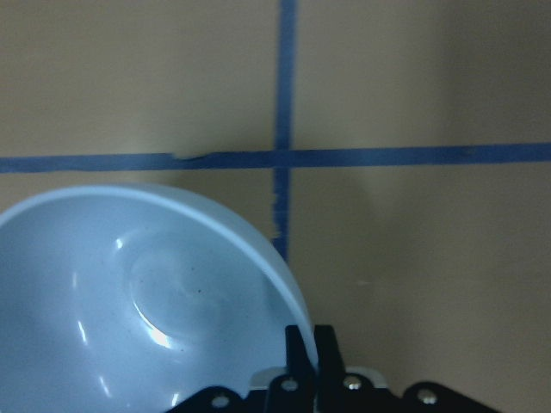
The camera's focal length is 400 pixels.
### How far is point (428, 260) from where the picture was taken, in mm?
Maybe 224mm.

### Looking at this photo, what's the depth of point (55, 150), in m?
It's roughly 0.24m from the lens.

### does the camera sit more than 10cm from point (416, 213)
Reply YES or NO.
YES

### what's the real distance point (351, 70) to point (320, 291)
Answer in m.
Roughly 0.12m in a straight line.

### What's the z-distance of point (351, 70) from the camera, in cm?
Close to 21cm.

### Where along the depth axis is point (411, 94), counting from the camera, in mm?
The depth is 209mm.

